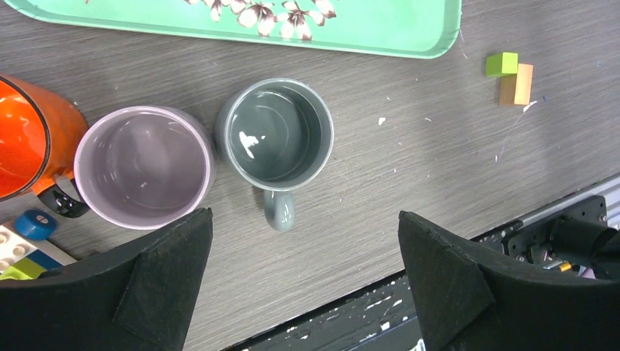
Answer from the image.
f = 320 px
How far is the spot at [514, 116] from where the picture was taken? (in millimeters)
Roughly 431 millimeters
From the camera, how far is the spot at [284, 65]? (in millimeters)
Roughly 331 millimeters
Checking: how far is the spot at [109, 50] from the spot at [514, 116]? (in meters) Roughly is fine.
Roughly 0.49 meters
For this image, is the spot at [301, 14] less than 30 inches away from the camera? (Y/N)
Y
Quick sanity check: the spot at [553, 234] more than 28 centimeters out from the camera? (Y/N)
Y
